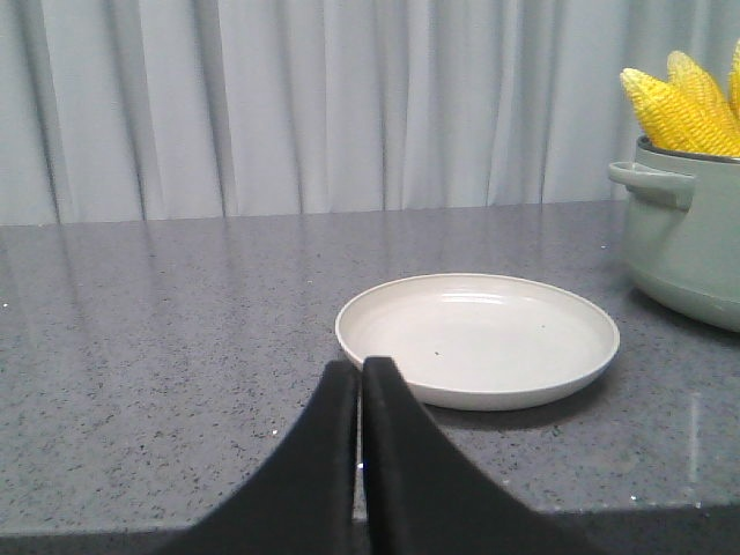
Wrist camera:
(1) How far the fingers are from the corn?
Solution: 44.8 cm
(2) What's the lateral misalignment of the beige plate relative to the jaws?
Solution: right 9.7 cm
(3) Would the hand remain short of the beige plate following a 60 cm forward move along its axis?
Solution: nope
